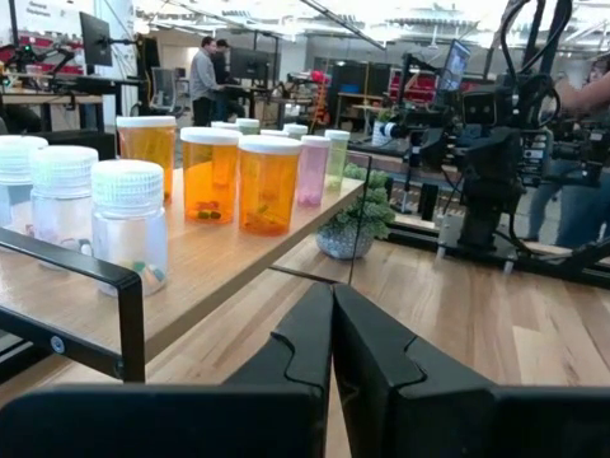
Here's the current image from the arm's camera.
Operator: does the camera sit more than 0.1 m from the spot at pixel <74, 350>
(Y/N)
Robot: Y
Operator: does the camera sit more than 1 m from the spot at pixel <55, 93>
(Y/N)
Robot: Y
Operator: does the camera sit more than 0.7 m from the spot at pixel <193, 211>
(Y/N)
Robot: N
Operator: does the camera sit more than 0.8 m from the spot at pixel <531, 173>
(Y/N)
Robot: N
Operator: does the camera sit more than 2 m from the spot at pixel <243, 34>
(Y/N)
Robot: Y
Operator: does the camera sit more than 2 m from the spot at pixel <118, 84>
(Y/N)
Robot: Y
Operator: Can you tell how far the spot at pixel <187, 42> is from the camera, in metres?
Robot: 4.18
Operator: Estimate how far the spot at pixel <118, 84> lies from the spot at pixel <187, 42> in the physical scene. Answer in metres.
Robot: 1.13
